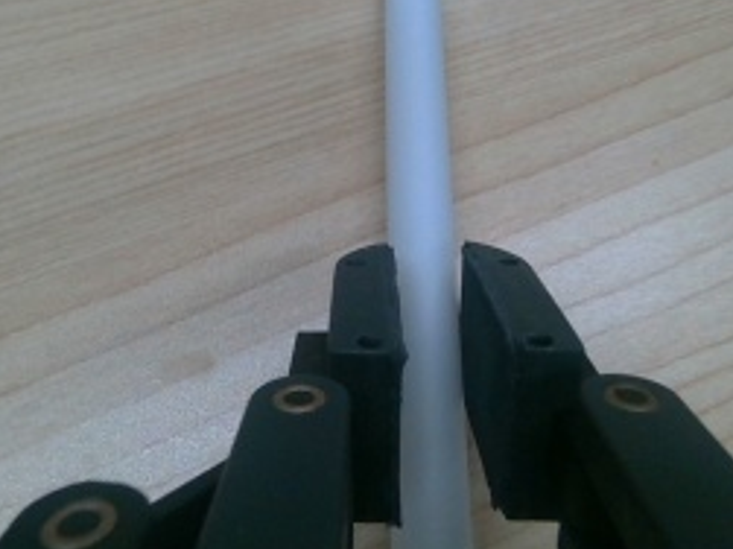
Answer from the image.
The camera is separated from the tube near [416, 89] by 12.9 centimeters.
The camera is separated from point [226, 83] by 14.1 centimeters.
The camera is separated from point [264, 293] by 12.3 centimeters.
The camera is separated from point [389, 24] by 14.0 centimeters.
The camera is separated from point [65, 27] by 14.6 centimeters.
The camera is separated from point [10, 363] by 11.9 centimeters.
